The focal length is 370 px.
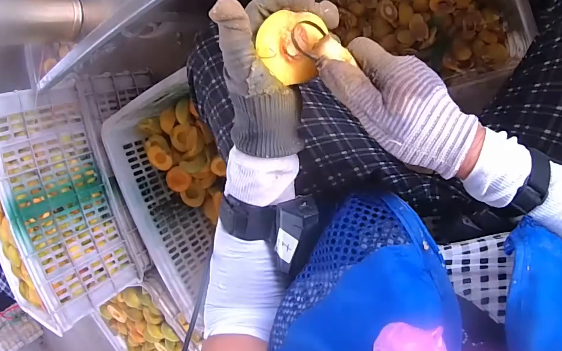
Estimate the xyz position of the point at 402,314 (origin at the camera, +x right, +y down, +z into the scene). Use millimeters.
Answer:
(69, 86, 202)

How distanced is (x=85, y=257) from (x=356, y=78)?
72.6 centimetres

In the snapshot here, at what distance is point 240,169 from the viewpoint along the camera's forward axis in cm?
31.4

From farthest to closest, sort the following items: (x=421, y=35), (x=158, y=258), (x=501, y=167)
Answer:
(x=158, y=258), (x=421, y=35), (x=501, y=167)

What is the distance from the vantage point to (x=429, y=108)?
25.4cm

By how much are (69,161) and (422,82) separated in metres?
0.784

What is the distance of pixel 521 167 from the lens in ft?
0.800

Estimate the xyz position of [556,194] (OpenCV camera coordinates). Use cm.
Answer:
(22.0, 2.5, 23.8)

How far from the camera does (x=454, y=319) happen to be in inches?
7.51

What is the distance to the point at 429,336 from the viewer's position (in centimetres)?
15.6

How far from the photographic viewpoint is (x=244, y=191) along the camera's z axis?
12.55 inches

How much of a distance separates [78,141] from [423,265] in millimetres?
792

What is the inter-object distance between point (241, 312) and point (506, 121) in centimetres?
32.3

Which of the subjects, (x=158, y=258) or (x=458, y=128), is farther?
(x=158, y=258)

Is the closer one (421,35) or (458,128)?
(458,128)

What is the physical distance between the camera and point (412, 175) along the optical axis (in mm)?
396

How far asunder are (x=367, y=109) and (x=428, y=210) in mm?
144

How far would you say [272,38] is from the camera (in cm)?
27.6

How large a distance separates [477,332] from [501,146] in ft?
0.502

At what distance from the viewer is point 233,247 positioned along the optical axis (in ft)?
1.107

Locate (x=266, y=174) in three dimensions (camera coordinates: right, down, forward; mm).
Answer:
(-12, -1, 315)

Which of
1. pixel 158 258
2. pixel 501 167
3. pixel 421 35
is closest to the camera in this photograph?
pixel 501 167
